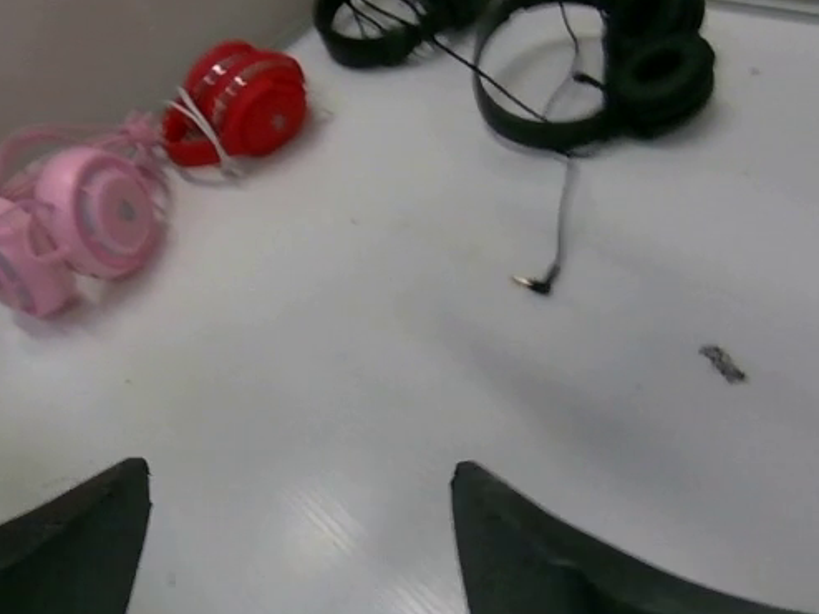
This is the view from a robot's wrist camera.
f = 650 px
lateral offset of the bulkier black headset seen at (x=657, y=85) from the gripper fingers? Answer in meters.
Right: 0.233 m
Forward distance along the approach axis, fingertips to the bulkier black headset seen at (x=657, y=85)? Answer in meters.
0.366 m
